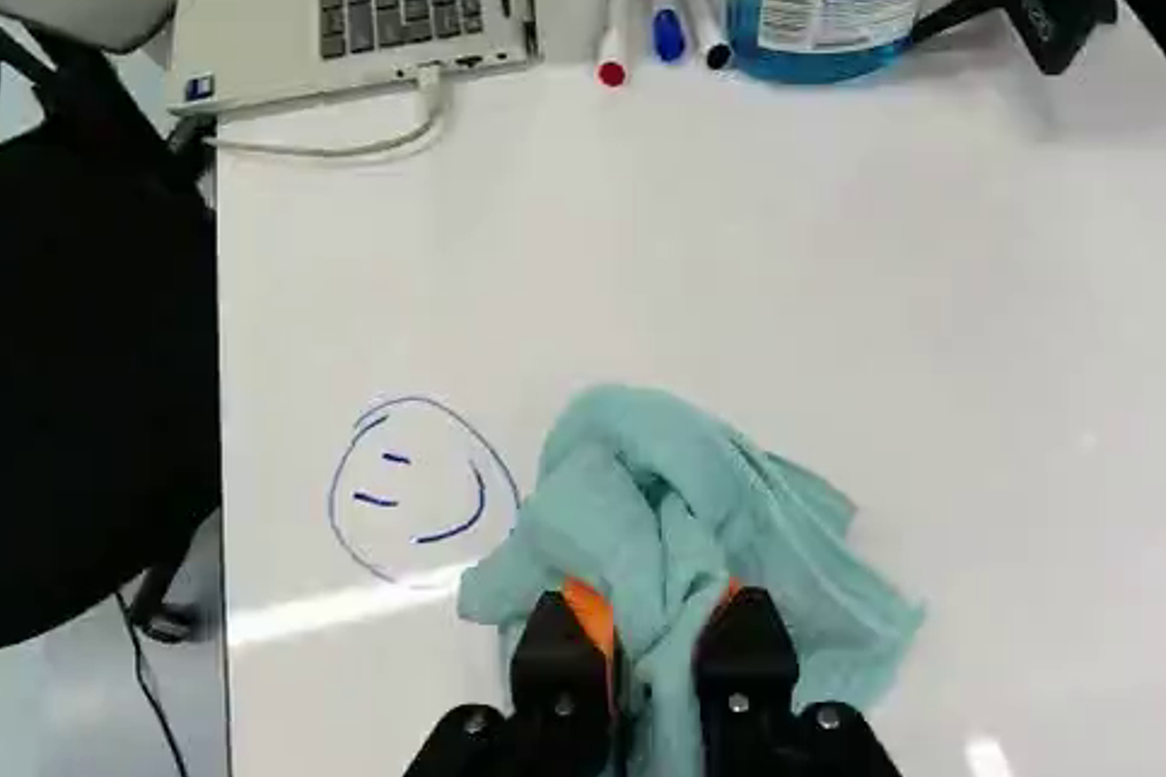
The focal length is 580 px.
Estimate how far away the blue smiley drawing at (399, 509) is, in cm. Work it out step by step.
Actual size ~ 8.2 cm
Opposite edges: (351, 558), (477, 432)
Apparent size = sqrt((477 - 351)**2 + (558 - 432)**2) = 178 px
Depth = focal length * actual size / apparent size = 580 * 8.2 / 178 = 26.7 cm
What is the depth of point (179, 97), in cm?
34.0
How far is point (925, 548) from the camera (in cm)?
26.7
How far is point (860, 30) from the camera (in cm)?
32.3
